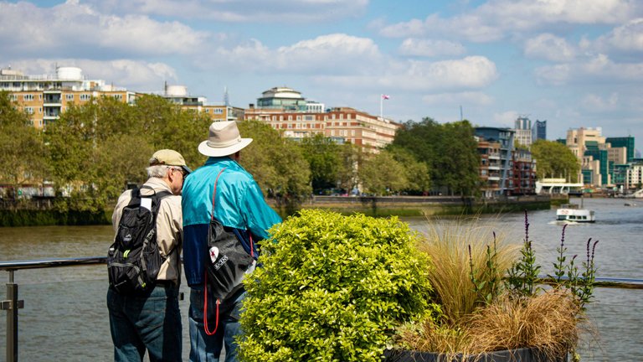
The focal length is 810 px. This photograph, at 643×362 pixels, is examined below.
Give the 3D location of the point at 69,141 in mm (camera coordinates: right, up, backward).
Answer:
(-20101, 3177, -65000)

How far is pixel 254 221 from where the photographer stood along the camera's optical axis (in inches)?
188

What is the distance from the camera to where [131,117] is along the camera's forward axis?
2795 inches

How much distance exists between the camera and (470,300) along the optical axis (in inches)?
187

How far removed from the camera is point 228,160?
5094 millimetres

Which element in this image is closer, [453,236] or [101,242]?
[453,236]

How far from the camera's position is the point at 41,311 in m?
6.21

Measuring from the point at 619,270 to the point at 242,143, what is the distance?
23.0 meters

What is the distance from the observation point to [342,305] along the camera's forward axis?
4.11 metres

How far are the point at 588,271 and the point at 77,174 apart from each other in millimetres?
59665

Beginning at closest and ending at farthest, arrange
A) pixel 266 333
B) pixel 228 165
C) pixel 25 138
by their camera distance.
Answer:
pixel 266 333 → pixel 228 165 → pixel 25 138

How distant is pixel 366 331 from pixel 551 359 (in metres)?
1.11

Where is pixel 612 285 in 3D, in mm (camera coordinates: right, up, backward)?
(1911, -685, -5344)

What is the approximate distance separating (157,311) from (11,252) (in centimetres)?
3521

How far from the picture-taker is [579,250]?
36844 millimetres

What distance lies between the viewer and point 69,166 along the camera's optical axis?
2435 inches

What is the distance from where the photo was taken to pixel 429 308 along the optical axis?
468 cm

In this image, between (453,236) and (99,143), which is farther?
(99,143)

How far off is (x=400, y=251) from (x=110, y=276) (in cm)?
187

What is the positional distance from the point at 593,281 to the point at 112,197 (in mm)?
58643

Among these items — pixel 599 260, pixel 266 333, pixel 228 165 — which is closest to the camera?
pixel 266 333

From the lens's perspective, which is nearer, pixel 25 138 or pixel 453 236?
pixel 453 236

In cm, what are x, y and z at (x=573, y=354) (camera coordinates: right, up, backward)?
(149, -102, -480)
